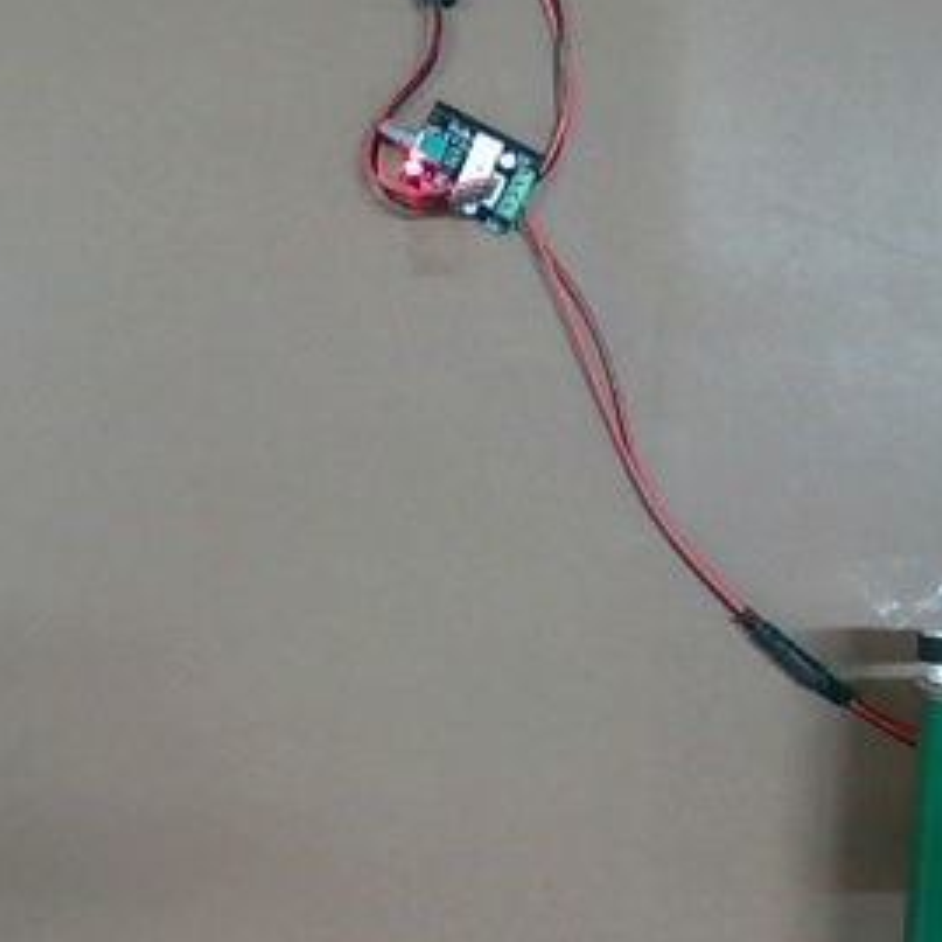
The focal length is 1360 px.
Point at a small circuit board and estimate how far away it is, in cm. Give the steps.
Pixel: (471, 162)
Endpoints: (409, 138), (528, 197)
Size in pixels = √((528 - 409)² + (197 - 138)²) = 133 px
Physical size ≈ 5.3 cm
Depth = focal length × physical size / size in pixels = 1360 × 5.3 / 133 = 54.2 cm
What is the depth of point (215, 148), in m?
0.548
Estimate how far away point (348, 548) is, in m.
0.572
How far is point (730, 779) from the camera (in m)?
0.588
